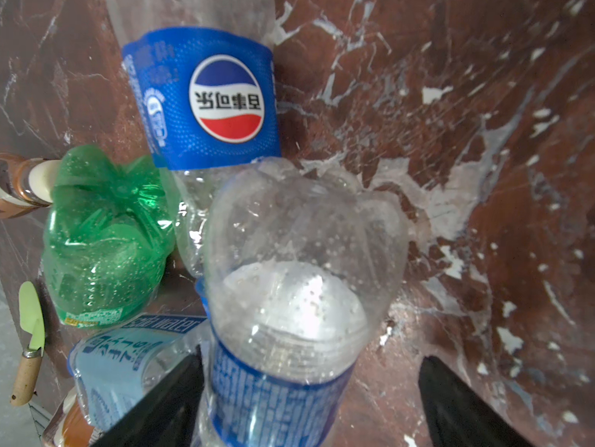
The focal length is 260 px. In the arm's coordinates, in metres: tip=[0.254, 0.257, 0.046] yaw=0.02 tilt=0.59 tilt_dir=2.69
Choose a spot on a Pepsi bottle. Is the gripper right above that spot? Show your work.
Pepsi bottle: pixel (194, 38)
Going straight down, the gripper lands at: (305, 368)
Offset right in the image ≈ -0.035 m
Offset up in the image ≈ 0.105 m
Image right, in the arm's axes = (cos(yaw), sin(yaw)) = (cos(0.02), sin(0.02)) = (1.000, 0.020)
Image up, in the arm's axes = (-sin(yaw), cos(yaw)) = (-0.020, 1.000)
Move = offset right × image right + offset up × image up = -0.035 × (1.000, 0.020) + 0.105 × (-0.020, 1.000) = (-0.037, 0.104) m
Target = tip + move = (0.254, 0.257) + (-0.037, 0.104) = (0.217, 0.361) m
Length of the move = √((-0.037)² + 0.104²) = 0.110 m
Lined up (within 0.02 m)? 0.110 ≥ 0.02, so no
